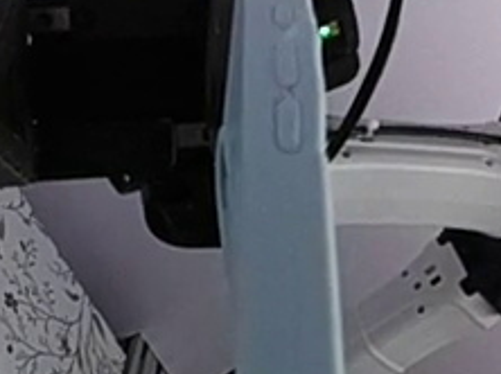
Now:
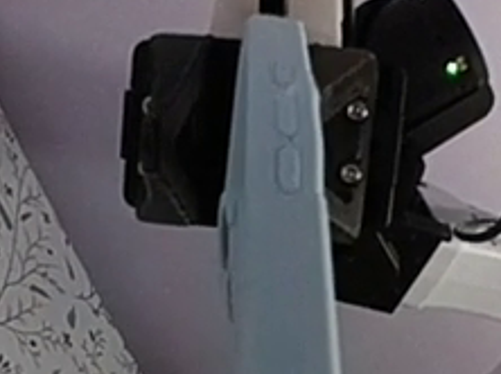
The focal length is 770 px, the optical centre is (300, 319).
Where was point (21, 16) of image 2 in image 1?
out of view
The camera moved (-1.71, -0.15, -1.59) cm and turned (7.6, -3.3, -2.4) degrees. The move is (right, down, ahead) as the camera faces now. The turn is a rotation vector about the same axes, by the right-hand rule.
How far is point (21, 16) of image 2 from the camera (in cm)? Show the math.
Match in image 1: out of view, so can't triangulate
Depth ≈ 68.6 cm
